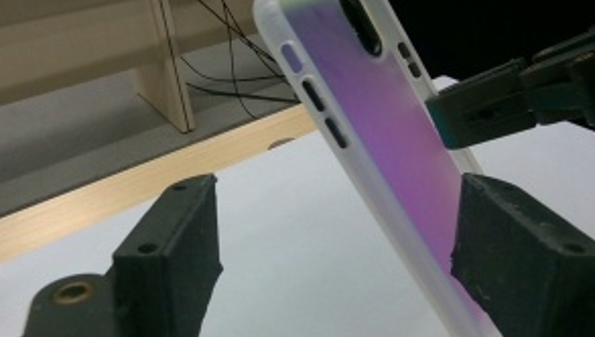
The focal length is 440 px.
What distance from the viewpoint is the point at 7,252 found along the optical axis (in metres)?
0.40

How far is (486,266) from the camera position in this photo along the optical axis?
89mm

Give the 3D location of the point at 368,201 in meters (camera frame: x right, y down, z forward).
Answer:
(0.023, 0.011, 0.140)

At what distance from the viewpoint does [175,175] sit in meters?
0.48

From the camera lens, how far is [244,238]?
0.37m

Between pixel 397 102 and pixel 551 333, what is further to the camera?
pixel 397 102

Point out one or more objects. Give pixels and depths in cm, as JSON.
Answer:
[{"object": "phone case", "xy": [380, 122], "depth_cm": 15.1}]

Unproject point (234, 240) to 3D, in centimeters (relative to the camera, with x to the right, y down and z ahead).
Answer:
(-5.2, 6.0, 36.6)

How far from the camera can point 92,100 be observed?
220.0cm

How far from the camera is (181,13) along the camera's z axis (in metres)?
1.64

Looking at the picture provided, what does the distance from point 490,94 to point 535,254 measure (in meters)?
0.10

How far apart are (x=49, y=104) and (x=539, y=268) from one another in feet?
8.19

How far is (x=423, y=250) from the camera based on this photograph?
14.1cm

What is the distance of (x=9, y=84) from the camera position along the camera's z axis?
1426mm

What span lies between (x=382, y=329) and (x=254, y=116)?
1685 millimetres

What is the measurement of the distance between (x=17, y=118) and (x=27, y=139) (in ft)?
0.78

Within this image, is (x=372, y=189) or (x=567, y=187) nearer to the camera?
(x=372, y=189)

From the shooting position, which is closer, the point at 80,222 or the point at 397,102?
the point at 397,102
